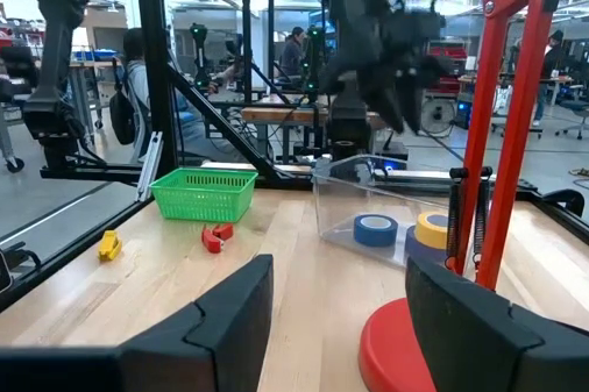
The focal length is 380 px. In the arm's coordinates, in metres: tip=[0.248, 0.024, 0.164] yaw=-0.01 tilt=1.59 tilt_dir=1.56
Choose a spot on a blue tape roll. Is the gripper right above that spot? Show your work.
Blue tape roll: at (375, 227)
Where the gripper would land: below the image
Gap right in the image ≈ 0.080 m
Gap up in the image ≈ 0.377 m
Image right, in the arm's axes = (cos(yaw), sin(yaw)) = (cos(-0.01), sin(-0.01)) = (1.000, -0.010)
Image up, in the arm's axes = (-sin(yaw), cos(yaw)) = (0.010, 1.000)
Move = gap right × image right + gap up × image up = 0.080 × (1.000, -0.010) + 0.377 × (0.010, 1.000) = (0.084, 0.376) m
New position = tip + move = (0.248, 0.024) + (0.084, 0.376) = (0.332, 0.400) m
Length of the move = √(0.084² + 0.376²) = 0.385 m
Lined up (within 0.02 m)? 0.385 ≥ 0.02, so no
